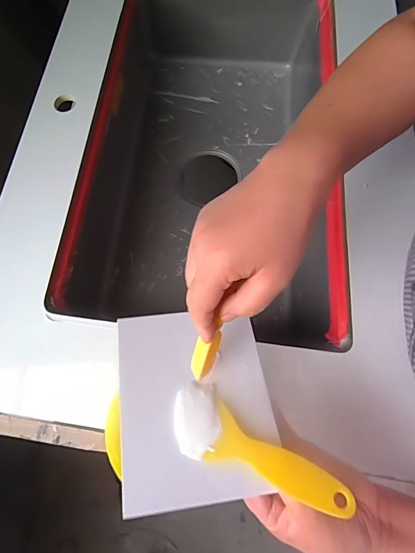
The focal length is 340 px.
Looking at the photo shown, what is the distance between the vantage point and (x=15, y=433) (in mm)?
431

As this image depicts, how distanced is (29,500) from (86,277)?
79.9 cm

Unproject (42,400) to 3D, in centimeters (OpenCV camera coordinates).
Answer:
(-21.0, 15.1, 45.0)

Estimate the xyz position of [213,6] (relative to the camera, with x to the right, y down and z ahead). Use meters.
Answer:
(0.013, -0.551, 0.620)

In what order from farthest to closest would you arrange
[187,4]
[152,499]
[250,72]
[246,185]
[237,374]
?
[250,72], [187,4], [237,374], [152,499], [246,185]

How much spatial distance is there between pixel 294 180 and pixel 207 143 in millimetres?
551

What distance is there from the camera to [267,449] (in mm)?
314

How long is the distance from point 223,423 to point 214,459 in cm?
2.7

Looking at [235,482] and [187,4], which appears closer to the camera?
[235,482]

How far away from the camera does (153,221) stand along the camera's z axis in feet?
2.242

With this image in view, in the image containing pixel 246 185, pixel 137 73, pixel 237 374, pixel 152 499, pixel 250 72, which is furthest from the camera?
pixel 250 72

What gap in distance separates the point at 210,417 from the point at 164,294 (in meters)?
0.360

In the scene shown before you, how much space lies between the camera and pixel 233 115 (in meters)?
0.745

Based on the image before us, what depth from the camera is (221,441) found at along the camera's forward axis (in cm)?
31.6

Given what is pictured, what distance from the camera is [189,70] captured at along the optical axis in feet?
2.476

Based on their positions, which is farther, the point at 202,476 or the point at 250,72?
the point at 250,72

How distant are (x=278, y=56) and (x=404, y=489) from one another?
798 mm

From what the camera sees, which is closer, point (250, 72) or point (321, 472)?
point (321, 472)

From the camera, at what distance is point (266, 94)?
0.761 m

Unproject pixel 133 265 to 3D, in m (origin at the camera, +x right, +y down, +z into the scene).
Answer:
(-0.145, -0.026, 0.661)

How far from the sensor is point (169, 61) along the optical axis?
0.743 meters

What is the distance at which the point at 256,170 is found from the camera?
0.868ft

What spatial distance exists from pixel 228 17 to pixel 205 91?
0.522ft
